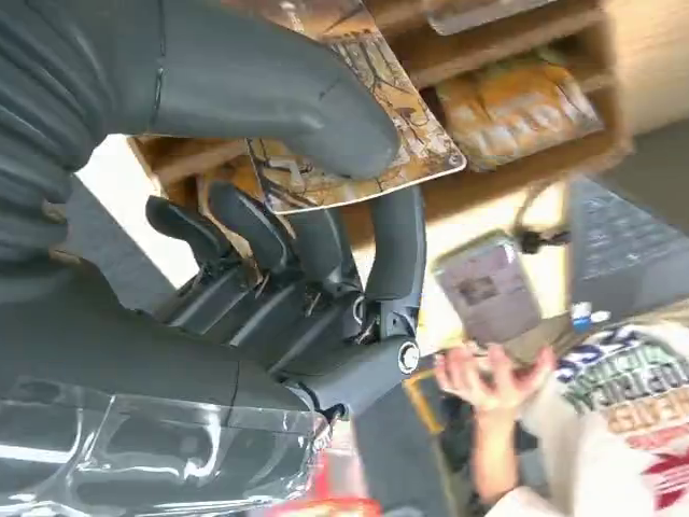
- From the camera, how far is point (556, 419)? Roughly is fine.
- about 79 cm
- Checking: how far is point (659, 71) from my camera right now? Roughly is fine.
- about 33 cm
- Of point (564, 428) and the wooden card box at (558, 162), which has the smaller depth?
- the wooden card box at (558, 162)
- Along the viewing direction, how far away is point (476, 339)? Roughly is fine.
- about 54 cm
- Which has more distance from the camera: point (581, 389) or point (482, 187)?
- point (581, 389)
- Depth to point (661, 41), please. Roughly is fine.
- about 31 cm
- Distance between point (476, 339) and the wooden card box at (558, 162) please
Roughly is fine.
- about 34 cm
